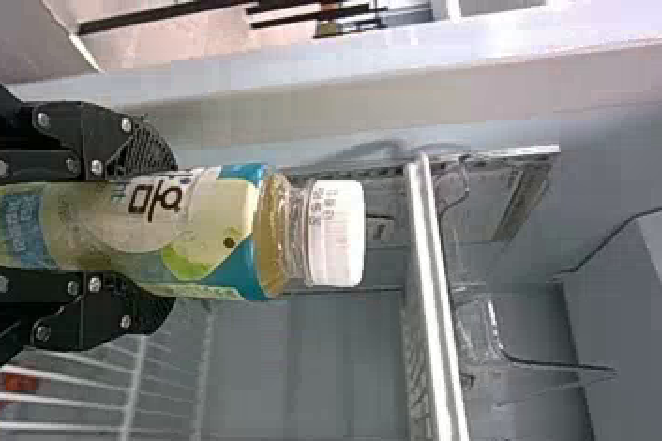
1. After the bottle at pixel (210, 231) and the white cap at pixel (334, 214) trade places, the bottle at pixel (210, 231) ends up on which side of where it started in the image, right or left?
Right.
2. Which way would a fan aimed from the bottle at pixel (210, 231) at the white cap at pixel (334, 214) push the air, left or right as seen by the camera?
Right.
